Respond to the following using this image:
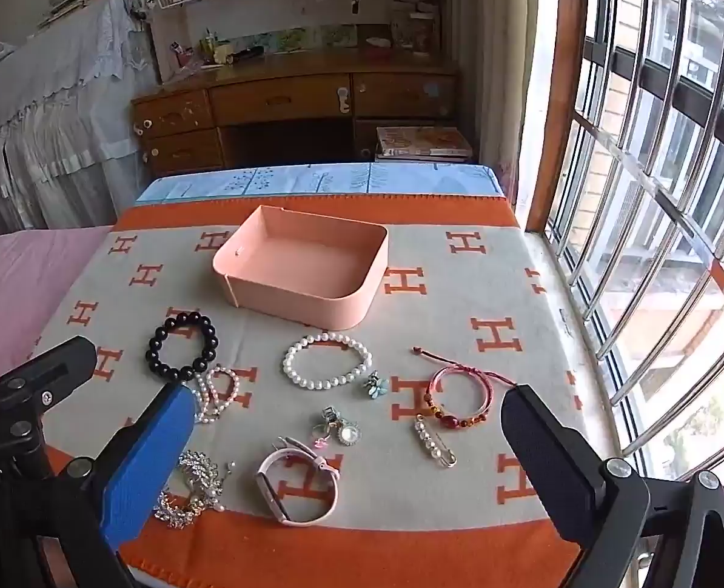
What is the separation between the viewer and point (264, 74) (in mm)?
1044

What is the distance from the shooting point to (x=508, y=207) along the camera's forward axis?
20.74 inches

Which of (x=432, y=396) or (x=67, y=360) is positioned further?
(x=432, y=396)

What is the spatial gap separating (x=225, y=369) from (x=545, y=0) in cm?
79.6

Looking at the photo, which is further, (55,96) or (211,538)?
(55,96)

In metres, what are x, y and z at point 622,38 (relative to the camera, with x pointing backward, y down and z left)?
(-0.505, -0.539, -0.565)

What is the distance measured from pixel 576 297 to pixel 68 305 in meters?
1.061

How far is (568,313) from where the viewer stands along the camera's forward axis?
835mm

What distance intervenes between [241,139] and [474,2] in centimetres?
96.0

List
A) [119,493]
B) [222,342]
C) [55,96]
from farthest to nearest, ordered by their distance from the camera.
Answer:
[55,96]
[222,342]
[119,493]

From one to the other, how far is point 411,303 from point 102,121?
55.81 inches

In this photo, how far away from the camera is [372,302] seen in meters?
0.404

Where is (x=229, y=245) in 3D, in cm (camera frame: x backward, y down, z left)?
(-41.8, -5.7, 15.6)

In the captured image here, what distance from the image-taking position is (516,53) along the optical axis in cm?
57.2

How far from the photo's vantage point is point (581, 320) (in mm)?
797

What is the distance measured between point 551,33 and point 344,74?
669mm

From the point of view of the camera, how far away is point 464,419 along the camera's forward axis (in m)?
0.297

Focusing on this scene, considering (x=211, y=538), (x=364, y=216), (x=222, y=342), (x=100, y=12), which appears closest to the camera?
(x=211, y=538)

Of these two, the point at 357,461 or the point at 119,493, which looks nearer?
the point at 119,493

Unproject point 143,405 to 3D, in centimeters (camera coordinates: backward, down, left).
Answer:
(-31.7, 11.4, 21.8)

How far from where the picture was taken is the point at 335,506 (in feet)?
0.836

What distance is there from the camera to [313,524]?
24.4cm

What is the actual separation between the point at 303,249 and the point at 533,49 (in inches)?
22.29
